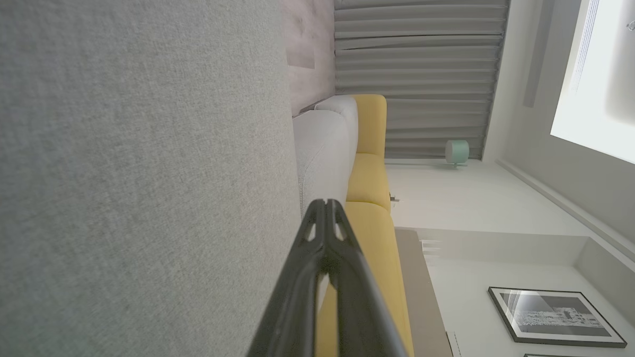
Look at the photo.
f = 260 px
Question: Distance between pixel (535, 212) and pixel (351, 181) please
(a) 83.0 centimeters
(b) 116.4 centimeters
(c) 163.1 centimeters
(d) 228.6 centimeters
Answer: (c)

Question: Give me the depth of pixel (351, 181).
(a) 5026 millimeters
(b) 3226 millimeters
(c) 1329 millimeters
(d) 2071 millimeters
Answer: (d)

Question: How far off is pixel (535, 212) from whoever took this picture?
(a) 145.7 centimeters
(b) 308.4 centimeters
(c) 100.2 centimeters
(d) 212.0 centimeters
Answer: (d)

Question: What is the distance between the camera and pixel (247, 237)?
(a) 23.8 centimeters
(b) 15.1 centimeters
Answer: (a)

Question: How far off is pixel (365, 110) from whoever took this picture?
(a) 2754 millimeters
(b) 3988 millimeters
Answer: (a)

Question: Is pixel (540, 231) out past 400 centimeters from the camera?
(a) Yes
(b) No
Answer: (b)

